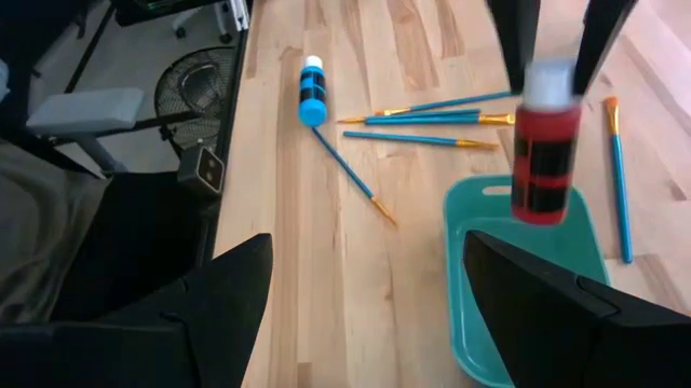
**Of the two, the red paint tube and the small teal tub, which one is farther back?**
That's the small teal tub.

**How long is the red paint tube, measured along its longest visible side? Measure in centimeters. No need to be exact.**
I make the red paint tube about 10 cm.

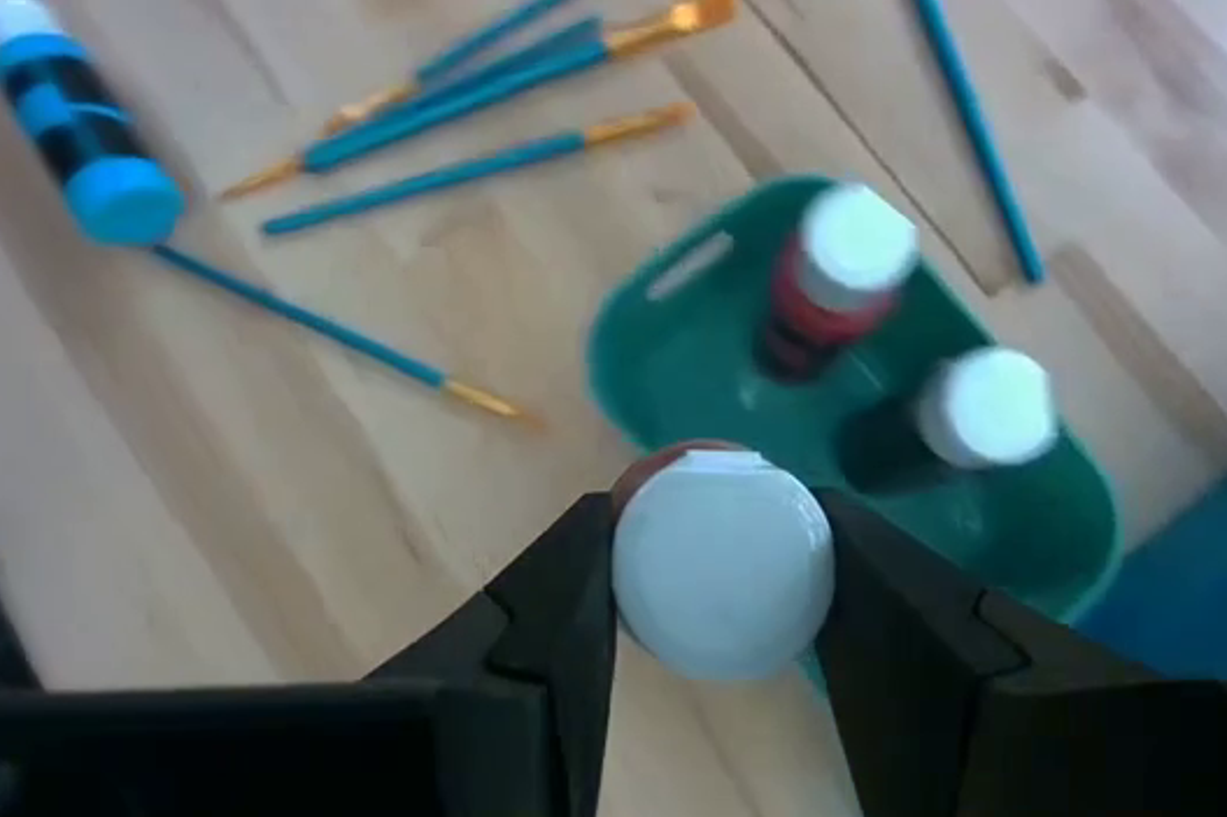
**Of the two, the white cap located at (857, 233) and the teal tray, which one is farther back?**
That's the teal tray.

